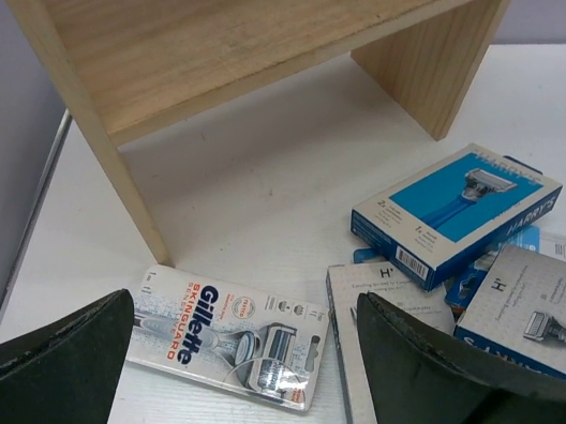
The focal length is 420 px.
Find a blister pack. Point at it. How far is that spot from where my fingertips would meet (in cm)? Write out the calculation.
Where the fingertips would meet: pixel (246, 298), depth ≈ 14.9 cm
Blister pack: pixel (231, 336), depth ≈ 41.5 cm
Ahead = object depth − fingertip depth = 41.5 − 14.9 = 26.6 cm
Right of the fingertips ≈ -2.4 cm
Down from the fingertips ≈ 6.8 cm
Straight-line distance = √(ahead² + right² + down²) = √(26.6² + (-2.4)² + 6.8²) = 27.6 cm
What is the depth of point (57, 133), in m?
0.63
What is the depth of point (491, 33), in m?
0.41
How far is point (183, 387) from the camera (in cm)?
41.5
